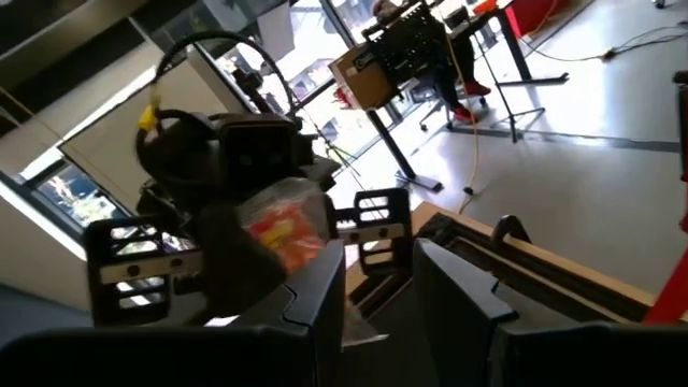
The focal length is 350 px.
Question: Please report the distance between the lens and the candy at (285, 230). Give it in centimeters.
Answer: roughly 12.7 centimeters

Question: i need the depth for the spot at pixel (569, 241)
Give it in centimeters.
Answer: roughly 163.7 centimeters

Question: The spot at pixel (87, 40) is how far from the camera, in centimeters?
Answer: roughly 300.8 centimeters

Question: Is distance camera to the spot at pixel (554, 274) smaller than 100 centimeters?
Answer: yes

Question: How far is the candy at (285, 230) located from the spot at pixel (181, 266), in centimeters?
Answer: roughly 9.4 centimeters

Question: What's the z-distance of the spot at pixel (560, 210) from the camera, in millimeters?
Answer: roughly 1817 millimeters

